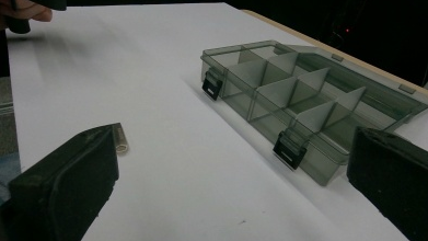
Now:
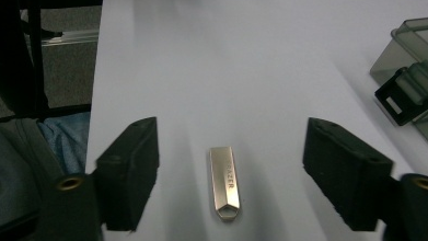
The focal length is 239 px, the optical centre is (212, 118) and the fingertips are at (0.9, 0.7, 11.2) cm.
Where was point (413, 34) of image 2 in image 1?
[207, 56]
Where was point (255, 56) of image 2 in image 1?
[132, 80]
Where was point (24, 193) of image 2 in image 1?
out of view
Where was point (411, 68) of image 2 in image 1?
[209, 70]
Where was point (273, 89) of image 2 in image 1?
[145, 94]
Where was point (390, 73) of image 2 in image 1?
[207, 77]
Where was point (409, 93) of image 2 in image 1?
[212, 82]
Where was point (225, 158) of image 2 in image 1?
[118, 127]
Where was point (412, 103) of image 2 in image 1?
[214, 87]
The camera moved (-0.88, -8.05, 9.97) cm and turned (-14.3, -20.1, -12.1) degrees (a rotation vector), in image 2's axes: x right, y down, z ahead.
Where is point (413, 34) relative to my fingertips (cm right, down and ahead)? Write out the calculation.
Match in image 1: (207, 56)
Lens distortion: small
Without the rotation = (207, 56) rotated by (14.3, 20.1, 12.1) degrees = (321, -11)
Parallax in x = 321 - 413 = -92 px
Pixels from centre = 321 - 212 = 109 px
Depth = (focal length * move right - pixels from centre * move ahead) / parallax = (239 * (-0.88) - 109 * 9.97) / (-92) = (-210.32 - 1086.73) / (-92) = -1297.05 / (-92) = 14.1 cm
Right of the camera = (x - centre x) * depth / focal length = (413 - 212) * 14.1 / 239 = 11.9 cm
Down from the camera = (y - centre y) * depth / focal length = (34 - 118) * 14.1 / 239 = -5.0 cm
From the fingertips = (right, down, depth) - fingertips = (11.9, -5.0, 14.1) - (0.9, 0.7, 11.2) = (11.0, -5.7, 2.9) cm
Would closing now pinch that exact spot? no
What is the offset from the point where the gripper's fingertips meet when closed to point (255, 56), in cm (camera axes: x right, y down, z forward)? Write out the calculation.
Match in image 1: (132, 80)
Lens distortion: small
Without the rotation = (132, 80) rotated by (14.3, 20.1, 12.1) degrees = (232, 10)
Parallax in y = 10 - 56 = -46 px
Pixels from centre = 10 - 118 = -108 px
Depth = (focal length * move down - pixels from centre * move ahead) / parallax = (239 * (-8.05) - (-108) * 9.97) / (-46) = (-1923.95 - (-1076.76)) / (-46) = -847.19 / (-46) = 18.4 cm
Right of the camera = (x - centre x) * depth / focal length = (255 - 212) * 18.4 / 239 = 3.3 cm
Down from the camera = (y - centre y) * depth / focal length = (56 - 118) * 18.4 / 239 = -4.8 cm
From the fingertips = (right, down, depth) - fingertips = (3.3, -4.8, 18.4) - (0.9, 0.7, 11.2) = (2.4, -5.5, 7.2) cm
Would closing now pinch that exact spot? no
